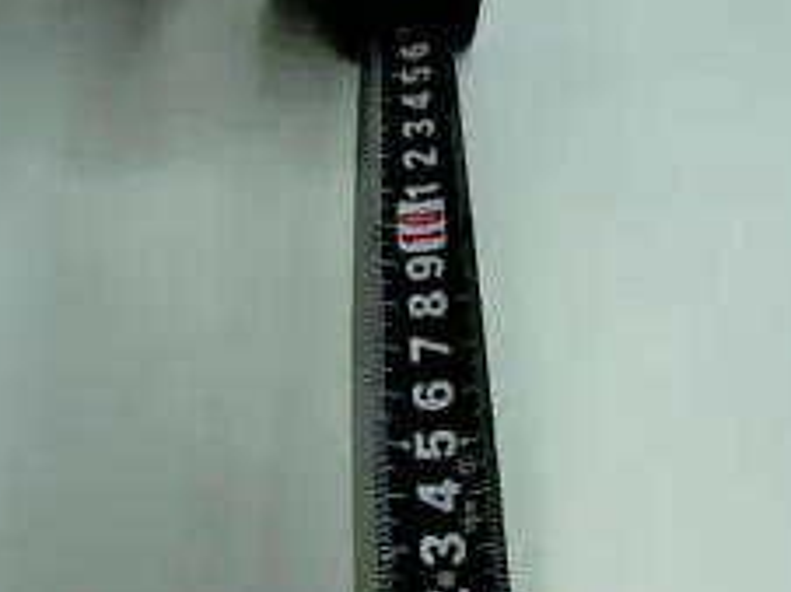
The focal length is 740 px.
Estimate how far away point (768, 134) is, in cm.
19.2
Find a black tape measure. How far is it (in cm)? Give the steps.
Location: (435, 485)
Endpoints: (368, 376), (483, 370)
Size in pixels = sqrt((483 - 368)^2 + (376 - 370)^2) = 115 px
Actual size: about 2.1 cm
Depth = focal length * actual size / size in pixels = 740 * 2.1 / 115 = 13.5 cm
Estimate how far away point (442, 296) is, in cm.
14.2
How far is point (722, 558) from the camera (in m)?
0.14
